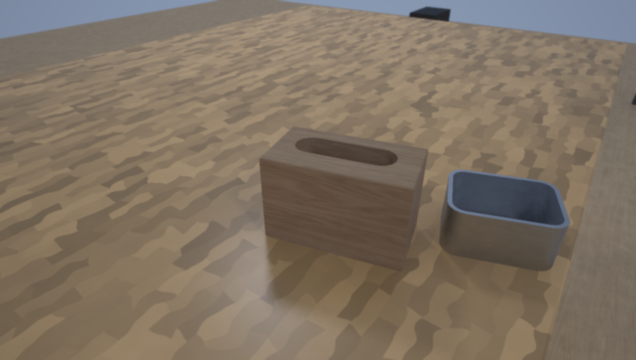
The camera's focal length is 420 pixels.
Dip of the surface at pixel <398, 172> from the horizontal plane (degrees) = 0
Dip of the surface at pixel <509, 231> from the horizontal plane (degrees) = 90
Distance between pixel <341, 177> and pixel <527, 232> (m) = 0.14
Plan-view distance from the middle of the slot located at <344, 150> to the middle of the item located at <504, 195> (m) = 0.13
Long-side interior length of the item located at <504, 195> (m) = 0.08
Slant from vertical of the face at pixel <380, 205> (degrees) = 0
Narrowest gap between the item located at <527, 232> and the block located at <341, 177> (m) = 0.02
